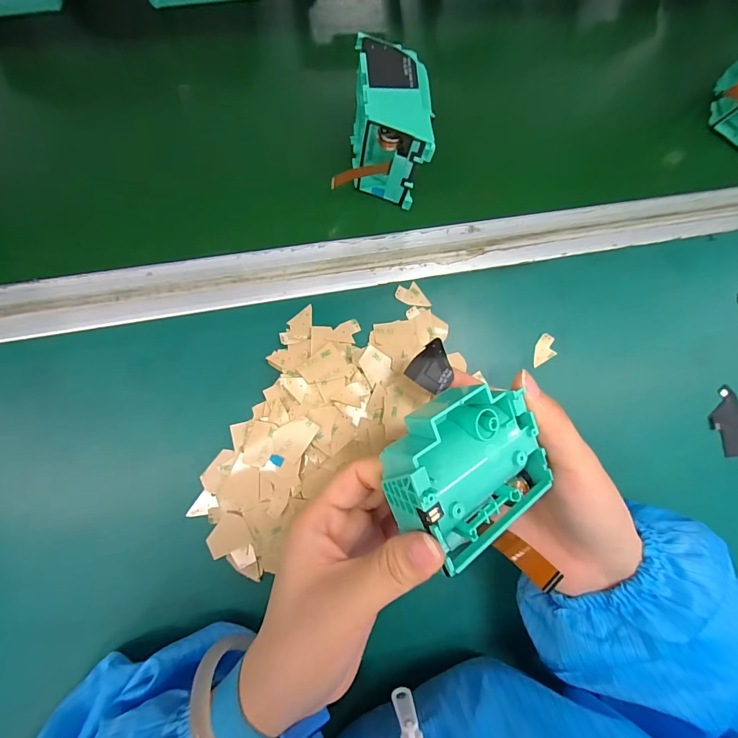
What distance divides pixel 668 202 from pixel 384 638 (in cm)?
40.4

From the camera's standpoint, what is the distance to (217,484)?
0.256 metres

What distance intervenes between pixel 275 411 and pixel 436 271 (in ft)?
0.506

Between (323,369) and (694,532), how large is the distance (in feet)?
0.762

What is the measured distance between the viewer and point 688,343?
0.309 m

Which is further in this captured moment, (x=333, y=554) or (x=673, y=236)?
(x=673, y=236)

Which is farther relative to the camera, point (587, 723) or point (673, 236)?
point (673, 236)

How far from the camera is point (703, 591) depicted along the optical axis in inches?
7.52

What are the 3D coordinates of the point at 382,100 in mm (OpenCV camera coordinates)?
(8, -154, 221)

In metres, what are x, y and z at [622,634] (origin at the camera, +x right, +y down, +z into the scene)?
(0.129, 0.135, 0.197)

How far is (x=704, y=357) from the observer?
307 mm

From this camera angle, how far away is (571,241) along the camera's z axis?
11.99 inches

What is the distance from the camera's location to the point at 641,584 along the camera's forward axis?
0.634ft

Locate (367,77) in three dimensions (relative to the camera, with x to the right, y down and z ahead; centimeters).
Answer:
(-0.1, -16.8, 22.2)

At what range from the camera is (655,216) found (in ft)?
1.040

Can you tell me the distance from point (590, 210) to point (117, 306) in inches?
14.20

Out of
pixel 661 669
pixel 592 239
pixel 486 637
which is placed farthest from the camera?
pixel 592 239

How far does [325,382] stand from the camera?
0.844ft

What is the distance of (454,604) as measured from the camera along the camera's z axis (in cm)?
27.4

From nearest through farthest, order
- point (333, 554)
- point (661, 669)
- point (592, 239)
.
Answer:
point (333, 554) < point (661, 669) < point (592, 239)

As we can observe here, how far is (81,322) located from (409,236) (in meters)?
0.232

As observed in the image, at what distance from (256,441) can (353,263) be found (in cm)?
14.1

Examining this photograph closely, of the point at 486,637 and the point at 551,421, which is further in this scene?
the point at 486,637
